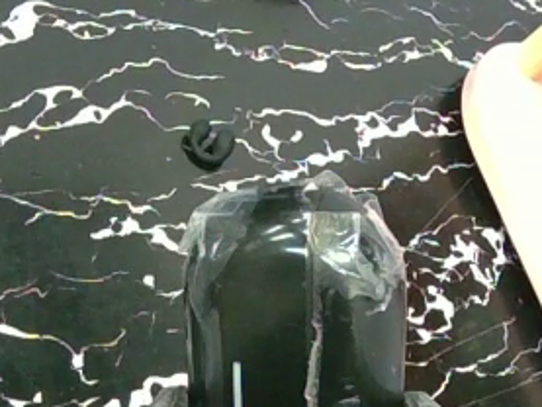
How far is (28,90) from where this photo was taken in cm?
41.1

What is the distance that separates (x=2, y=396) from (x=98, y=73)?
190 millimetres

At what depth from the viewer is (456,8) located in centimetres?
64.9

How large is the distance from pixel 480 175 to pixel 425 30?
0.13 metres

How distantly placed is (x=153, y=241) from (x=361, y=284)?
0.951ft

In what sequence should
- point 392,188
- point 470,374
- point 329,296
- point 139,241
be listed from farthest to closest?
1. point 392,188
2. point 470,374
3. point 139,241
4. point 329,296

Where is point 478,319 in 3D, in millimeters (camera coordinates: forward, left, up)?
(490, -136, -76)

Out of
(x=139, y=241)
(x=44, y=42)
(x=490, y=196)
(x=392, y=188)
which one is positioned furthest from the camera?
(x=490, y=196)

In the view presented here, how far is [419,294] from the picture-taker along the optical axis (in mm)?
477

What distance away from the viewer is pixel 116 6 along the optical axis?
46.8 cm

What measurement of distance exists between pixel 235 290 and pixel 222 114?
1.143 feet

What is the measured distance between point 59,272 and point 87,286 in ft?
0.05

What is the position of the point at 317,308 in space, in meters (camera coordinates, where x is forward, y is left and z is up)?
(0.123, -0.008, -0.017)

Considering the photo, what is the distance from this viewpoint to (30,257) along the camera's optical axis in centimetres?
36.6

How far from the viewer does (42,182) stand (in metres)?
0.39

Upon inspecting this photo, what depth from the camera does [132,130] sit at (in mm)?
430

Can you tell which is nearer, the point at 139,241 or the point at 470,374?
the point at 139,241

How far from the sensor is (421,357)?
452 millimetres

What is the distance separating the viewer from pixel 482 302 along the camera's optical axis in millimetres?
501

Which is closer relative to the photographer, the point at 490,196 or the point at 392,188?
the point at 392,188

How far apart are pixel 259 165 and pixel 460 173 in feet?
0.56

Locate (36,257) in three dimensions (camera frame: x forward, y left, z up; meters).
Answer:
(0.368, 0.111, -0.026)

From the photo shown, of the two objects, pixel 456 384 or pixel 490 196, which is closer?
pixel 456 384
